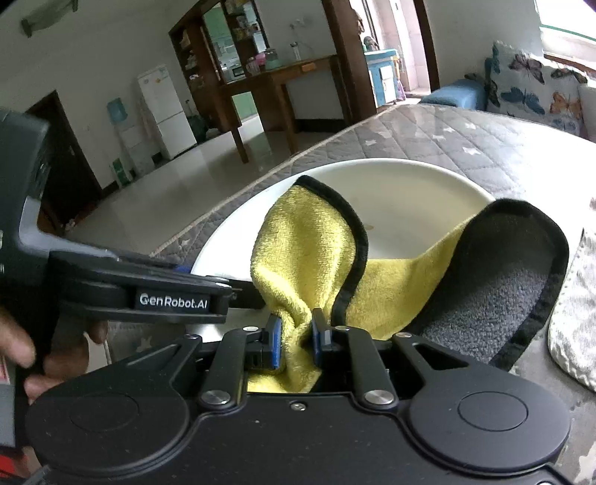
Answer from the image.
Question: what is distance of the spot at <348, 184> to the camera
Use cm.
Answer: Roughly 24.1 centimeters from the viewpoint.

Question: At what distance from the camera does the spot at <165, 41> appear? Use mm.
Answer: 3261 millimeters or so.

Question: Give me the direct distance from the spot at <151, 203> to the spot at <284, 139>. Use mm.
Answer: That's roughly 1572 millimeters.

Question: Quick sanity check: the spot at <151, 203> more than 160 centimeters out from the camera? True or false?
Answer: true

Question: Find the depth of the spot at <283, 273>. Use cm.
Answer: Roughly 15.3 centimeters from the viewpoint.

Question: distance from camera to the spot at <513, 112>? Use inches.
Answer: I'd estimate 41.1 inches.

